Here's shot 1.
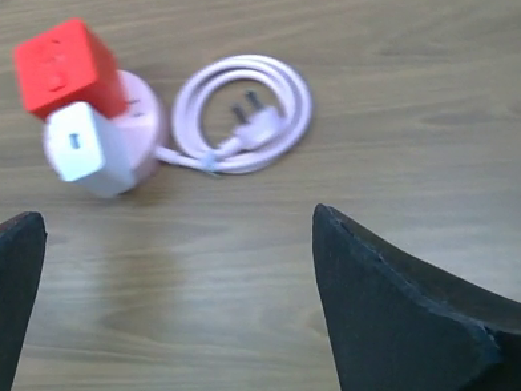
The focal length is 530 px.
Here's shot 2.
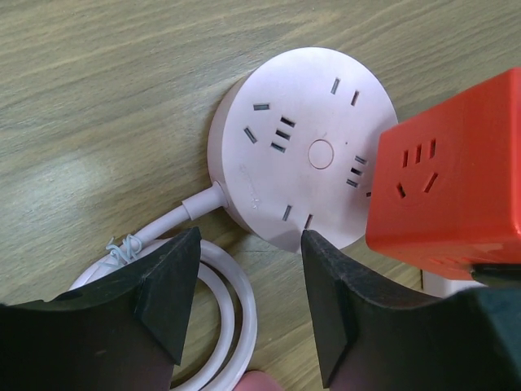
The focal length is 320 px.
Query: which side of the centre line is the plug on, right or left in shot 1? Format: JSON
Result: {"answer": "left"}
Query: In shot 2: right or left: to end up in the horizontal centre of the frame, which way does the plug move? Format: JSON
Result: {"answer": "left"}
